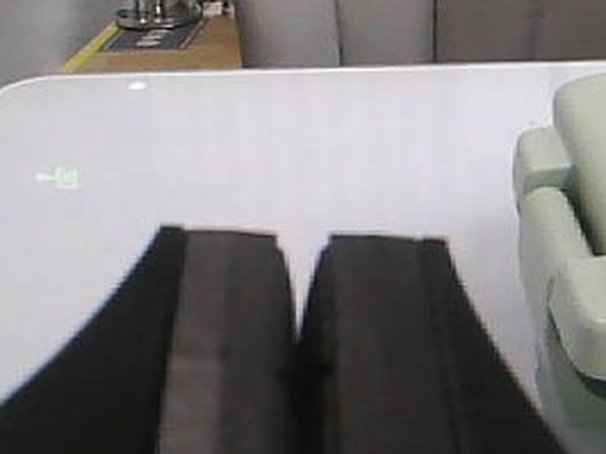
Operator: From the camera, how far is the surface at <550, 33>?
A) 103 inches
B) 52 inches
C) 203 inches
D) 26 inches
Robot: B)
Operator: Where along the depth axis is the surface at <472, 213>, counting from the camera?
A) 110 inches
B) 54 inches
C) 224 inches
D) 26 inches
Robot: D)
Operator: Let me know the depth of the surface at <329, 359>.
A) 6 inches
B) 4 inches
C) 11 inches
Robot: B)
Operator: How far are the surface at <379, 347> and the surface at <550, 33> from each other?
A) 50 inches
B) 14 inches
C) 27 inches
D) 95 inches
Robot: A)
